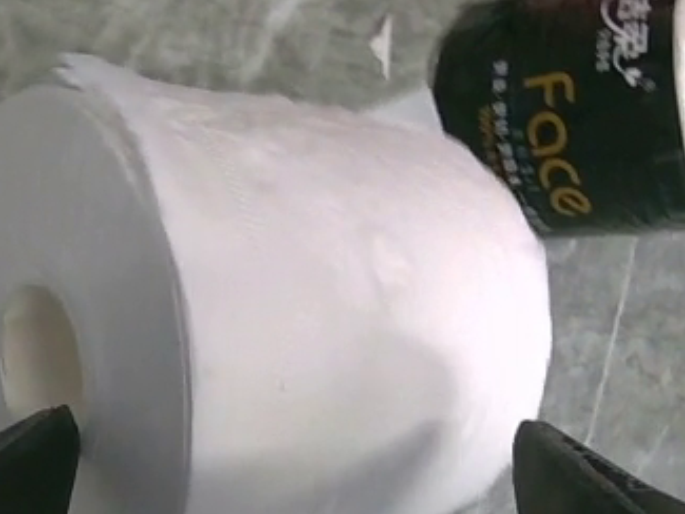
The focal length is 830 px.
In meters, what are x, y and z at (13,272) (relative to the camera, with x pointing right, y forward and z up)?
(-0.066, 0.164, -0.003)

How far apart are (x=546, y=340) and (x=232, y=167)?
9.2 cm

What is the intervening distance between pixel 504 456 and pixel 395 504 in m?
0.036

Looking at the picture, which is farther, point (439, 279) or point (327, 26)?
point (327, 26)

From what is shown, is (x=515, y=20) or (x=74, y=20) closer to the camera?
(x=74, y=20)

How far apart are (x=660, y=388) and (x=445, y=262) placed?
0.361m

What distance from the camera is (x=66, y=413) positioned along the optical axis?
14.4 centimetres

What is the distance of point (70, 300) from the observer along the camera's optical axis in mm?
146

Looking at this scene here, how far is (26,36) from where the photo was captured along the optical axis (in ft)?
0.734

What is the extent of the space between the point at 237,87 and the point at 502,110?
0.101 meters

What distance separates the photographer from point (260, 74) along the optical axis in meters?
0.280

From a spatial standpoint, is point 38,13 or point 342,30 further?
point 342,30

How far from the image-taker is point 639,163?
28.3 cm

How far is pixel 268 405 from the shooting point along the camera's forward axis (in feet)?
0.427

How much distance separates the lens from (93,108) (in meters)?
0.137

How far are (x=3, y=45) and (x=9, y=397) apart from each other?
0.326 ft

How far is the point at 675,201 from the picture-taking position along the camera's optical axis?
0.287m

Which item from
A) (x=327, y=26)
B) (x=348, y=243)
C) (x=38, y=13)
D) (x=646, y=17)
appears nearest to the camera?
(x=348, y=243)

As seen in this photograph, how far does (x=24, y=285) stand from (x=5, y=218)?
0.049ft

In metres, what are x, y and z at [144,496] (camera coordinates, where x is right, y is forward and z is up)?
(-0.032, 0.131, -0.039)

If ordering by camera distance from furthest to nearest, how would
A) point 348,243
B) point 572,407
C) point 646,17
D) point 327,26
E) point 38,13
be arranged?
point 572,407
point 327,26
point 646,17
point 38,13
point 348,243

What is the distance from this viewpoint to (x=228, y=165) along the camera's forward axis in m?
0.140

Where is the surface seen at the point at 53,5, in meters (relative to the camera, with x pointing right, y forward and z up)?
(-0.079, 0.230, 0.068)
